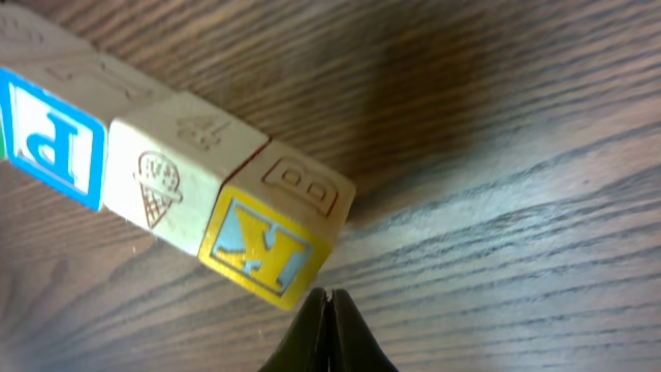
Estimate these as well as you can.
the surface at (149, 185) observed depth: 8.6 centimetres
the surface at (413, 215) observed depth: 10.4 centimetres
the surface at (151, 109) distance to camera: 9.1 centimetres
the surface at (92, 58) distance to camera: 10.0 centimetres
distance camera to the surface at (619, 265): 9.5 centimetres
